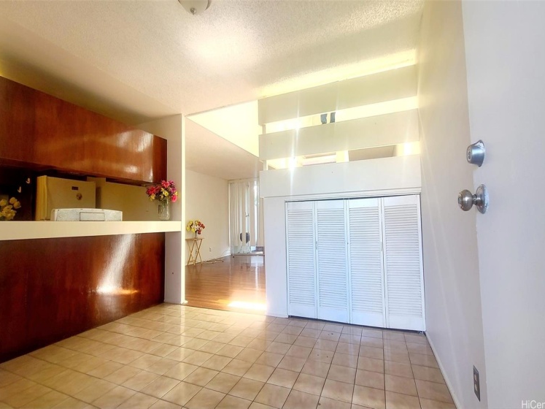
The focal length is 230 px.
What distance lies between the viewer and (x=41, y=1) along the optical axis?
5.77ft

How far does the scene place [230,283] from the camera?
4623 millimetres

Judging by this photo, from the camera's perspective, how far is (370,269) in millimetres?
2558

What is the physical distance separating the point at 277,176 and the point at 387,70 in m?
1.73

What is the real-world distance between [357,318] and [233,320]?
147 cm

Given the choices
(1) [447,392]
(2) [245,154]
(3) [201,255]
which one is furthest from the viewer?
(3) [201,255]

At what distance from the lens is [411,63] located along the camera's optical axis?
2.51 metres

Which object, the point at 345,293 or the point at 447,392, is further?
the point at 345,293

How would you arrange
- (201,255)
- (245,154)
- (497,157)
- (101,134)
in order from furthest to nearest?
(201,255) → (245,154) → (101,134) → (497,157)

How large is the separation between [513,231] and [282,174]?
8.07 feet

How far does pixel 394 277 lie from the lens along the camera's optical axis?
2.46 metres

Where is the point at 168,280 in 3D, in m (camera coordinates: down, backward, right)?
(1.18, -3.65, -1.62)

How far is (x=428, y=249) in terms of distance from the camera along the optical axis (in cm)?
212

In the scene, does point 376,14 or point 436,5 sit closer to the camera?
point 436,5

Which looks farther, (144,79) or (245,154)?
(245,154)

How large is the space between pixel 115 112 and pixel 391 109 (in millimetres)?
3885

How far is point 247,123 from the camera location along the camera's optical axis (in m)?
5.00

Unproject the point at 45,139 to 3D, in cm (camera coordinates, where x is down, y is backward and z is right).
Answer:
(-64, -235, -226)

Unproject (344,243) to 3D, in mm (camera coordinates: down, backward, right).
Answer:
(456, -2685, 844)

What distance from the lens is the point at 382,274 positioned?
98.6 inches

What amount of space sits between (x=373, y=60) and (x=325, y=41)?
65cm

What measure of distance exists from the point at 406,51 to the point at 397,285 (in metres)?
2.43

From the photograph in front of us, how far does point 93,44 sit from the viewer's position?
86.0 inches
